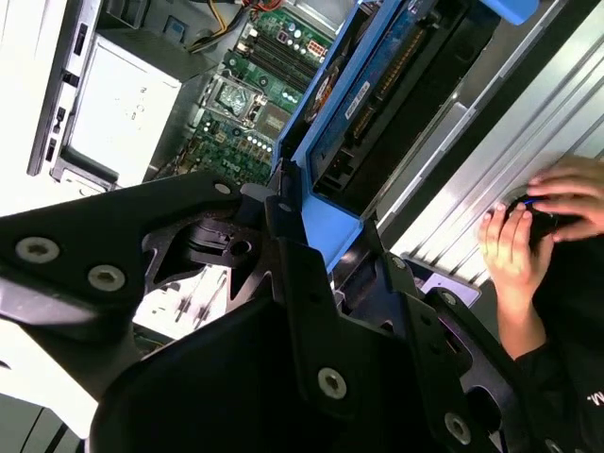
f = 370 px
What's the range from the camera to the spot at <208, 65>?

43.8 centimetres.

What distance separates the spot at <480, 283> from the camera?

62.6 centimetres.

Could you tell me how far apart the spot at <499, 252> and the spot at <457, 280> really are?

9.8 centimetres.

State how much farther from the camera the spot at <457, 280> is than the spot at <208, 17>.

17.6 centimetres.

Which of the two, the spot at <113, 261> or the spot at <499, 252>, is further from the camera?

The spot at <499, 252>.

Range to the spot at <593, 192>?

47.9 centimetres.

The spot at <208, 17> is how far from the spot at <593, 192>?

53.2 centimetres.

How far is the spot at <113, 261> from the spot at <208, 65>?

42.3 centimetres.

